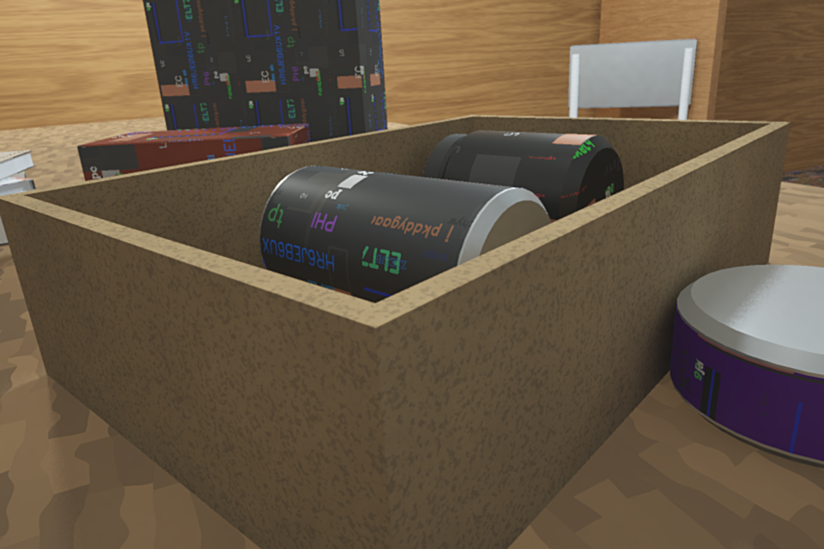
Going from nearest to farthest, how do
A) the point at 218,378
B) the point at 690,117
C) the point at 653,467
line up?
the point at 218,378, the point at 653,467, the point at 690,117

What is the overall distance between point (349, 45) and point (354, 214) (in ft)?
0.733

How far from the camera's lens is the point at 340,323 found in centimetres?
10.2

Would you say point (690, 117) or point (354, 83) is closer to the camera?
point (354, 83)

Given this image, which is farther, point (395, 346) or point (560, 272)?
point (560, 272)

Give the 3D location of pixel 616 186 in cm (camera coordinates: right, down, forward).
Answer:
(11.3, -4.9, 33.1)

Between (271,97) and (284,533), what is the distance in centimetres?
36.4

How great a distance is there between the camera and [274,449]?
131 mm

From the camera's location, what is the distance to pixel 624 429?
0.192 m

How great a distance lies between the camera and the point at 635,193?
0.174m

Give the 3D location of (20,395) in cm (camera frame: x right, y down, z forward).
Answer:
(-15.3, 4.7, 23.3)

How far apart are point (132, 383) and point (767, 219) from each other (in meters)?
0.301

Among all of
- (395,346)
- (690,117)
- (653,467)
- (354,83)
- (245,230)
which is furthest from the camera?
(690,117)

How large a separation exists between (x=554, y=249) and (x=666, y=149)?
0.243 meters

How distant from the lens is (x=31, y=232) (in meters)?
0.205

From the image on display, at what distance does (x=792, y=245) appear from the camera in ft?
1.156

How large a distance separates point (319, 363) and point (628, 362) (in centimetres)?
11.7

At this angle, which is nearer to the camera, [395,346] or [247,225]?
[395,346]

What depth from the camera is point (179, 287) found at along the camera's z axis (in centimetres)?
14.0

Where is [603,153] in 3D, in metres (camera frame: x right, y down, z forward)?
(0.100, -0.063, 0.311)

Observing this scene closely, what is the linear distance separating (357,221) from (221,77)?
273mm

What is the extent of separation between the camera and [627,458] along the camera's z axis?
0.178 m

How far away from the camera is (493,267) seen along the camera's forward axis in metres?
0.120
